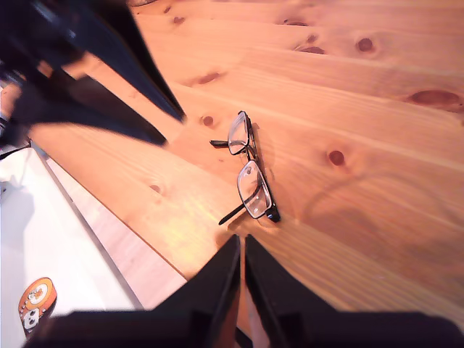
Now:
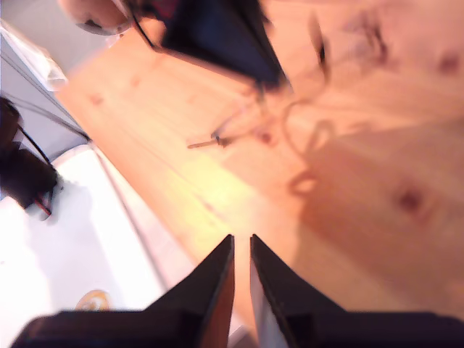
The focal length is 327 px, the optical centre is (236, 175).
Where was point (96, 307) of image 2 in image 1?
[43, 294]
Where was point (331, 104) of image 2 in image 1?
[266, 83]
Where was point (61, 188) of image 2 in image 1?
[4, 189]
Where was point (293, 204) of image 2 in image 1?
[235, 174]
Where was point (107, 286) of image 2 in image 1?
[51, 274]
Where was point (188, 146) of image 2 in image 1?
hidden
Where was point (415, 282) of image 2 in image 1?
[343, 224]
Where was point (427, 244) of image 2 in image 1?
[352, 191]
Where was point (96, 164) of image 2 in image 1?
[38, 163]
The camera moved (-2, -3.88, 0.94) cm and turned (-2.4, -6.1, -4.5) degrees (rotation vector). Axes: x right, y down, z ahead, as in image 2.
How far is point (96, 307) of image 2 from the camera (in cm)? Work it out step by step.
Same point in image 1: (43, 294)
Lens distortion: small
Without the rotation = (43, 294) rotated by (2.4, 6.1, 4.5) degrees = (82, 260)
Parallax in y = 260 − 307 = -47 px
Pixels from centre = 260 − 175 = 85 px
Depth = (focal length × move down − pixels from centre × move ahead) ÷ parallax = (327 × (-3.88) − 85 × 0.94) ÷ (-47) = (-1268.76 − 79.9) ÷ (-47) = -1348.66 ÷ (-47) = 28.7 cm
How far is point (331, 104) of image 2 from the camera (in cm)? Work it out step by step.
Same point in image 1: (266, 83)
Lens distortion: small
Without the rotation = (266, 83) rotated by (2.4, 6.1, 4.5) degrees = (310, 70)
Parallax in y = 70 − 104 = -34 px
Pixels from centre = 70 − 175 = -105 px
Depth = (focal length × move down − pixels from centre × move ahead) ÷ parallax = (327 × (-3.88) − (-105) × 0.94) ÷ (-34) = (-1268.76 − (-98.7)) ÷ (-34) = -1170.06 ÷ (-34) = 34.4 cm
